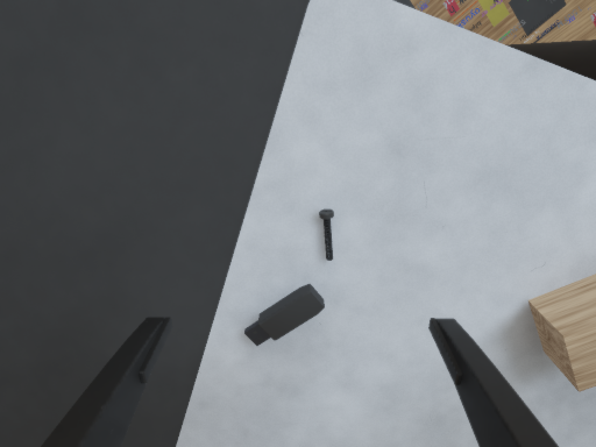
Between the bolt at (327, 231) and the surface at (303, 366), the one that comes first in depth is the bolt at (327, 231).
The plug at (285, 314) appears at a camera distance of 8.5 in.
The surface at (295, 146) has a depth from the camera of 7.5 in.
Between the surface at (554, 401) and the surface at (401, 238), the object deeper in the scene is the surface at (554, 401).
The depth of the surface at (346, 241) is 8.3 in.
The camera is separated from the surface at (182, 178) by 7.7 in.
